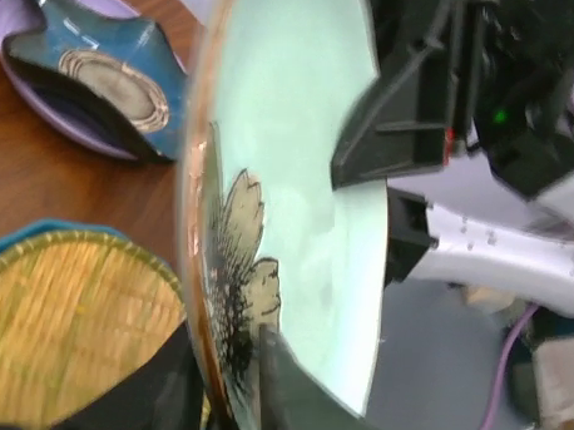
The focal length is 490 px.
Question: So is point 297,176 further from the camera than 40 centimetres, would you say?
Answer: No.

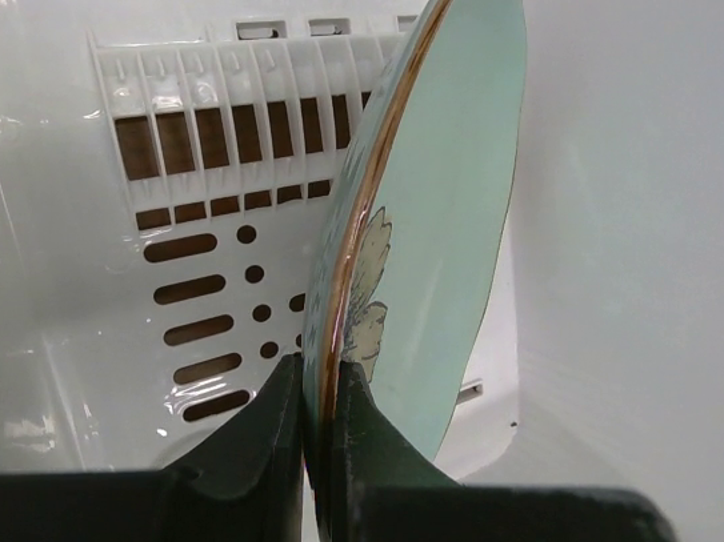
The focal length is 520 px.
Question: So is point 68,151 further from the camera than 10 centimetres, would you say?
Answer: Yes.

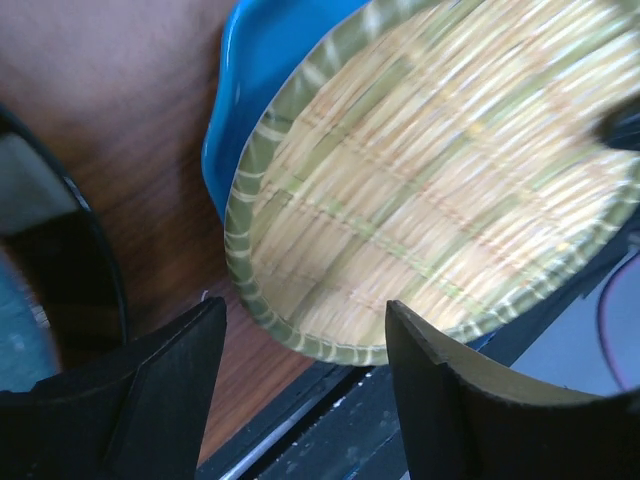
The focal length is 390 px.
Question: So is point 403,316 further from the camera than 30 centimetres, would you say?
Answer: No.

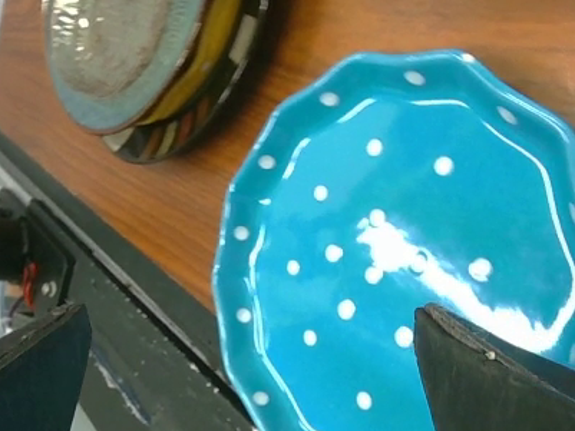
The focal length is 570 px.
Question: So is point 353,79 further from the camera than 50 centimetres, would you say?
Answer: No.

